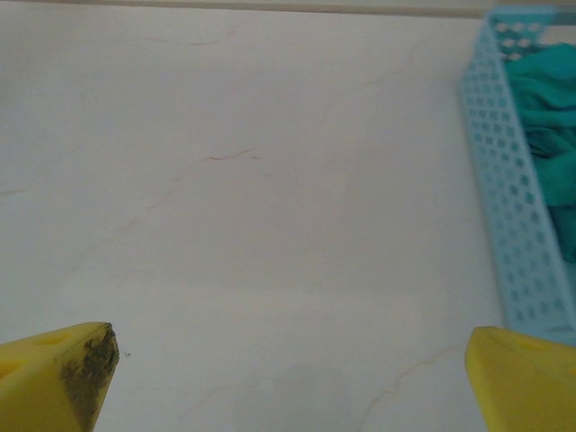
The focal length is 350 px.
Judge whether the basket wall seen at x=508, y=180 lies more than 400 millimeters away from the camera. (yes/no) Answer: No.
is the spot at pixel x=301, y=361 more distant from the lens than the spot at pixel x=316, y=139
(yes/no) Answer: No.
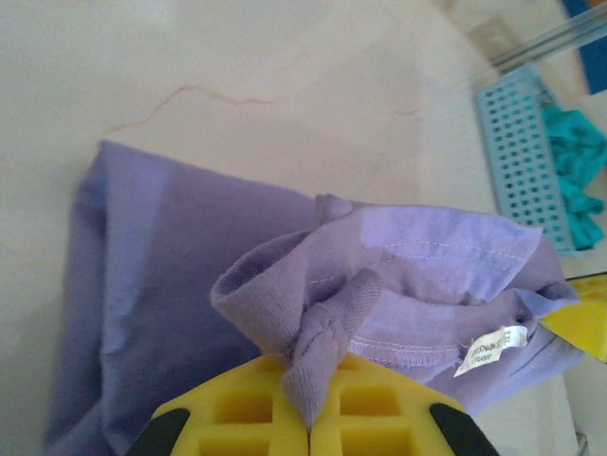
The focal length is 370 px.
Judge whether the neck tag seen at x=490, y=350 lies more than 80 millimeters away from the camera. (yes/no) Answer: Yes.
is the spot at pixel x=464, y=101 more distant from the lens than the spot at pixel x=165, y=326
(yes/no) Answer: Yes.
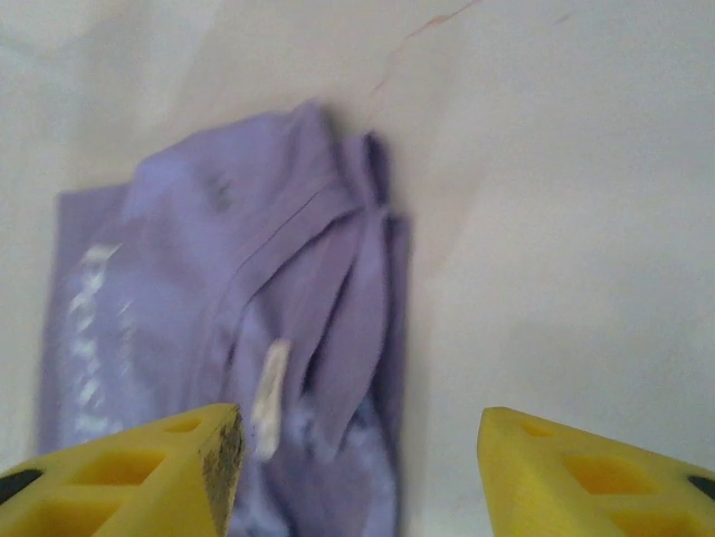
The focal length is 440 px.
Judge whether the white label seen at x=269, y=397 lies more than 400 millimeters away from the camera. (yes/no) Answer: No.
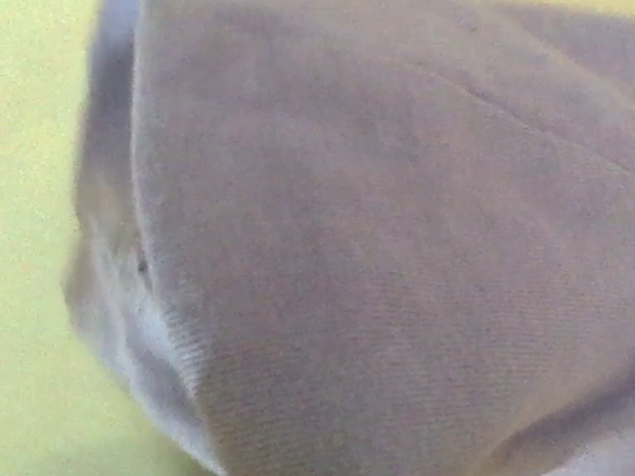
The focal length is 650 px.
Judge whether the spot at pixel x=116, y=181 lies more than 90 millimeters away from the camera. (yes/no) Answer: Yes.
